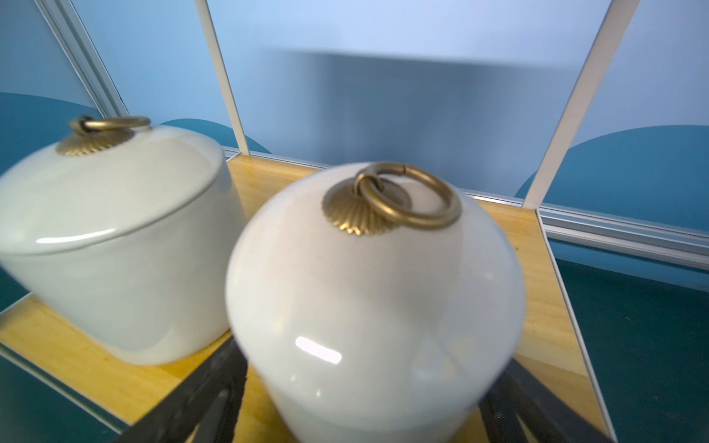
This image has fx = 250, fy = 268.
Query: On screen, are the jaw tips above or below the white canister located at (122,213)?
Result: below
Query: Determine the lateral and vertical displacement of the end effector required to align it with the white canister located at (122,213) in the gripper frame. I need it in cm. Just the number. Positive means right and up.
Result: (-7.9, 4.9)
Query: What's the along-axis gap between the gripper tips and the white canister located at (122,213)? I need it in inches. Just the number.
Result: 0.4
